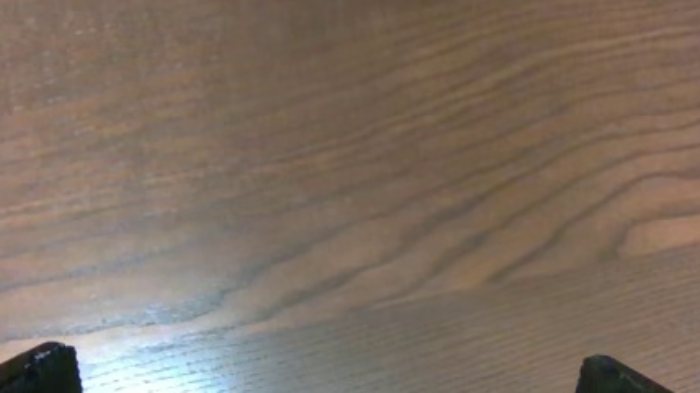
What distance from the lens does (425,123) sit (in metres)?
0.285

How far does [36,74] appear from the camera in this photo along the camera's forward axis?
25.1 centimetres

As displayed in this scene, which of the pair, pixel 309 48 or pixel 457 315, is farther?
pixel 457 315

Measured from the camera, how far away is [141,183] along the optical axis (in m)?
0.263

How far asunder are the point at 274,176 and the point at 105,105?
3.60 inches

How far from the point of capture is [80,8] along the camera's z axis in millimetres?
252

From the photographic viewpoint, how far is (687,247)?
1.035 ft

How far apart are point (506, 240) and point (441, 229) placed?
1.50 inches

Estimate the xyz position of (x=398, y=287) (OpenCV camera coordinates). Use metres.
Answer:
(0.026, 0.050, 0.289)

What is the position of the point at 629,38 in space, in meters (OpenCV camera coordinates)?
(0.154, -0.088, 0.300)

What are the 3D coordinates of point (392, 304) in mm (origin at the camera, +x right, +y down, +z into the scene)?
(23, 58, 289)

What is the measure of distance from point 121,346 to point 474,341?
18.9 centimetres

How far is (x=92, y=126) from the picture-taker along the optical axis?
0.257 meters

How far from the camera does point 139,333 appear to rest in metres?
0.268

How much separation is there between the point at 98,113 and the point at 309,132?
10.6 cm

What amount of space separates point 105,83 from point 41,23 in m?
0.041

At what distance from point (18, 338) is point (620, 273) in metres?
0.328

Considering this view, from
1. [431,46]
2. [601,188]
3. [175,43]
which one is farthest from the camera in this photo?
[601,188]

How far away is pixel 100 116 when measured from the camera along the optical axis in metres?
0.257

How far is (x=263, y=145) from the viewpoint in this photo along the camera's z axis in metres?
0.272

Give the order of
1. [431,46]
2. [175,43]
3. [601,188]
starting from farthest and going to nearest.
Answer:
1. [601,188]
2. [431,46]
3. [175,43]

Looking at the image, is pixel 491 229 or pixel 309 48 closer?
pixel 309 48
